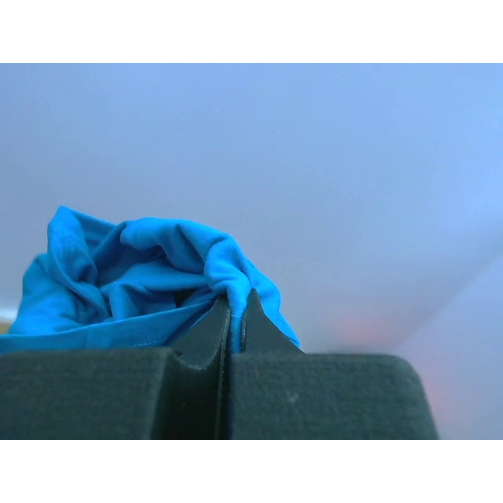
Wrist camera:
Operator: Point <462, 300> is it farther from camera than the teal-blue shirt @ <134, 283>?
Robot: Yes
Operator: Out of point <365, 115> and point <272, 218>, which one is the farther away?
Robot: Point <272, 218>
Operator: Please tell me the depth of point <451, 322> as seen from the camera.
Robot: 909 mm
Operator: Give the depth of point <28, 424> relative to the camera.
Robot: 29 mm
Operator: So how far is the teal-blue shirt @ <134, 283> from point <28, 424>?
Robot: 147 mm
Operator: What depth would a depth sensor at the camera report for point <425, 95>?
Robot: 560 mm
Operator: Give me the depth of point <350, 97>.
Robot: 538 mm
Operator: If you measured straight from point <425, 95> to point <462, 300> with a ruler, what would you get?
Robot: 622 mm
